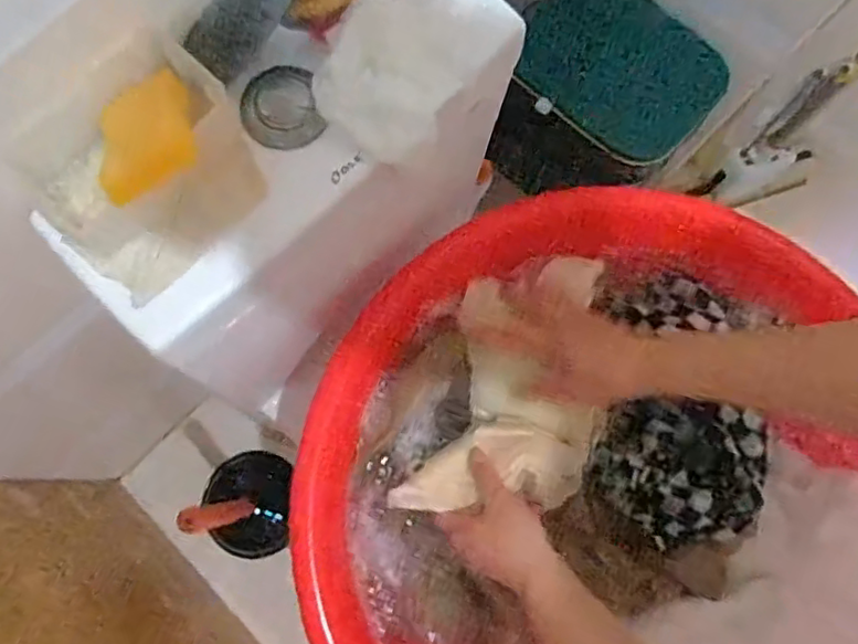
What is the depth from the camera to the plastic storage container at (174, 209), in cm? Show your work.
Edges: (62, 240), (224, 89)
Physical span across the line of sight ≈ 13.9 cm
Apparent span = sqrt((224 - 62)^2 + (240 - 89)^2) = 221 px
Focal length ≈ 680 px
Distance from the camera = focal length * physical span / apparent span = 680 * 13.9 / 221 = 42.8 cm
